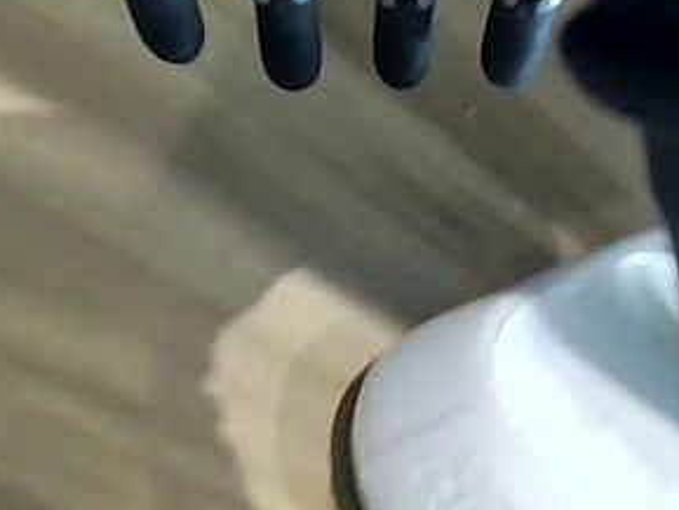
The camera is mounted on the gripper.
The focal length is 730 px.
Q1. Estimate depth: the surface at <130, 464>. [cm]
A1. Approximately 13 cm

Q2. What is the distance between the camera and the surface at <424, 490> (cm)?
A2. Approximately 14 cm

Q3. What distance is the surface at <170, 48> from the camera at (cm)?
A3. Approximately 15 cm

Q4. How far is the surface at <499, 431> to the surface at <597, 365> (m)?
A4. Approximately 0.03 m

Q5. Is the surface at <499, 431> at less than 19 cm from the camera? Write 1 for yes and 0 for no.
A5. 1

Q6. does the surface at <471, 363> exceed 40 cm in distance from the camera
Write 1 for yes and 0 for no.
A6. 0

